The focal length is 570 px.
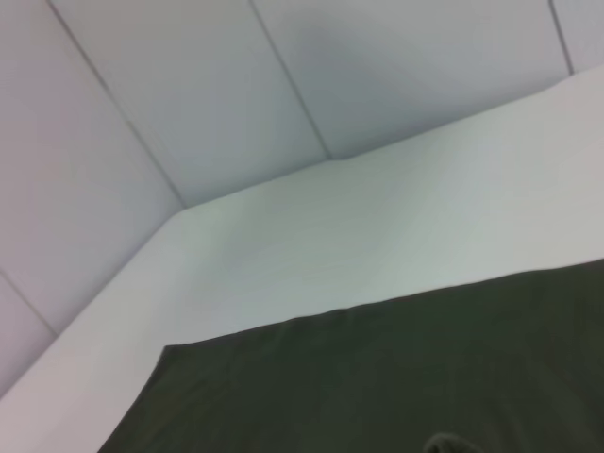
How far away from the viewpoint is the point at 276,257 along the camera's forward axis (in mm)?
785

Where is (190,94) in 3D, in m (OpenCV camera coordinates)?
(-0.216, -0.247, 1.059)

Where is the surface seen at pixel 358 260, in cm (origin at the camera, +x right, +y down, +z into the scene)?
(5.9, 3.7, 66.6)

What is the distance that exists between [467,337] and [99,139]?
2.833 feet

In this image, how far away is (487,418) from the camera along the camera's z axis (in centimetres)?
39.3

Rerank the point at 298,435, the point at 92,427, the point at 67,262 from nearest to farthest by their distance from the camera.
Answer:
1. the point at 298,435
2. the point at 92,427
3. the point at 67,262

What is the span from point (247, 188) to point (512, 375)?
30.79 inches

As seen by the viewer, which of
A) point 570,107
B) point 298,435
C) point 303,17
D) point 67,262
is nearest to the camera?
point 298,435

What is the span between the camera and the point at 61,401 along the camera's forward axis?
743 millimetres

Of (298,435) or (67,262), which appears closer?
(298,435)

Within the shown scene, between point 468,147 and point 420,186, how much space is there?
0.301 feet

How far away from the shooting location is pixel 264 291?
718mm

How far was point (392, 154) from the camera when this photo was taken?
89.8cm

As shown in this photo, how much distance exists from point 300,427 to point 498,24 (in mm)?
615

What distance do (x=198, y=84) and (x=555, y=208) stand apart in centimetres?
69.2

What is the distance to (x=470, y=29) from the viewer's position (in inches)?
32.13

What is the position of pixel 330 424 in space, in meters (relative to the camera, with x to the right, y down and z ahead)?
(0.019, 0.157, 0.462)

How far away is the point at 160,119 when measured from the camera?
111.7cm

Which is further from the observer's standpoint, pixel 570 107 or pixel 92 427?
pixel 570 107

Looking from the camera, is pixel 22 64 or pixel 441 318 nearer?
pixel 441 318

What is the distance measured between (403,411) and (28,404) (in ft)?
1.90

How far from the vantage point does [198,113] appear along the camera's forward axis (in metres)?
1.07

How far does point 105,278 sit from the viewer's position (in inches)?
41.83
